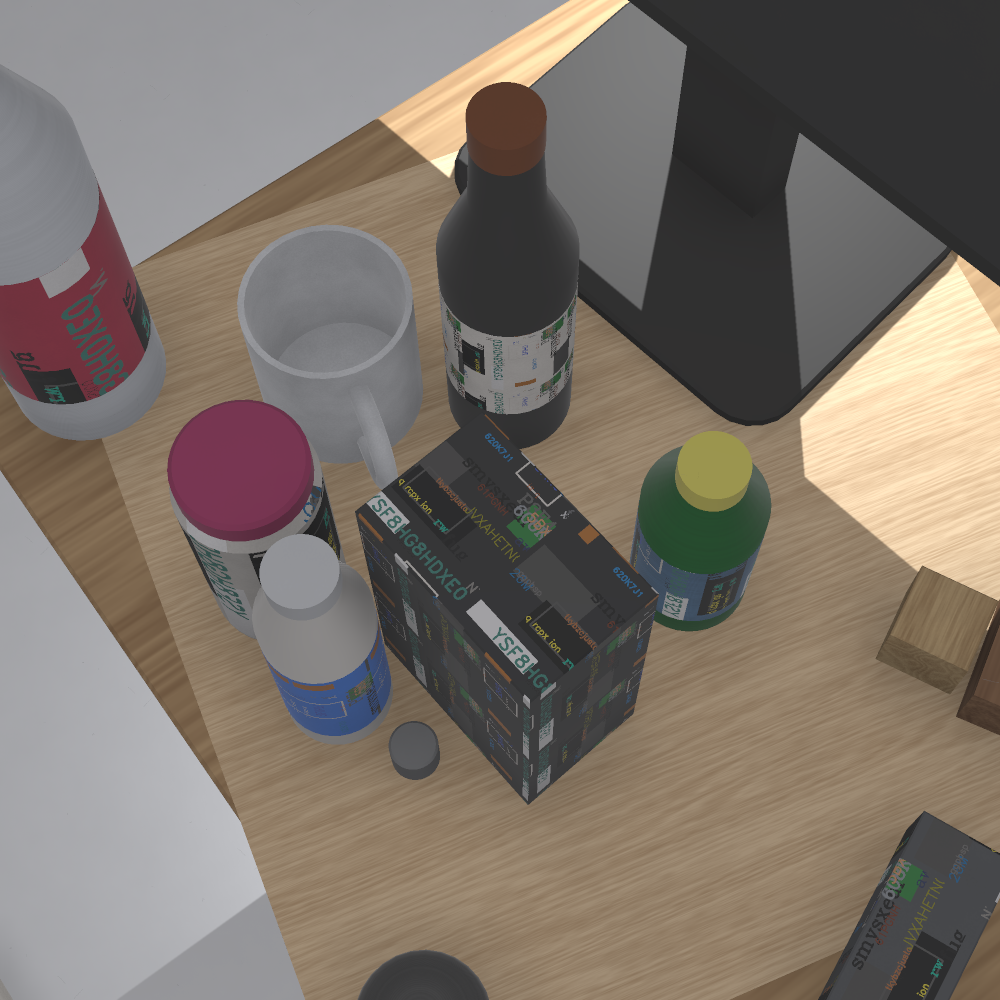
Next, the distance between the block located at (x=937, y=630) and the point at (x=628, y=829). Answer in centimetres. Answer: 16.2
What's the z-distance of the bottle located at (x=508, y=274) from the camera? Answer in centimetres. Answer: 70.7
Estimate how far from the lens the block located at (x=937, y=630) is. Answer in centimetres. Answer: 77.2
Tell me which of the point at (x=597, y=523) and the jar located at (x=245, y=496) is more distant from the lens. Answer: point at (x=597, y=523)
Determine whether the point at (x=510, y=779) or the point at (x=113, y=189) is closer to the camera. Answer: point at (x=510, y=779)
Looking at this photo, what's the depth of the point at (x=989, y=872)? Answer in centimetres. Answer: 72.9
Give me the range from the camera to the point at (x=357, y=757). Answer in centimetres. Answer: 79.1
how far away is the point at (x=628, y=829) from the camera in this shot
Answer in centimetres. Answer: 77.7
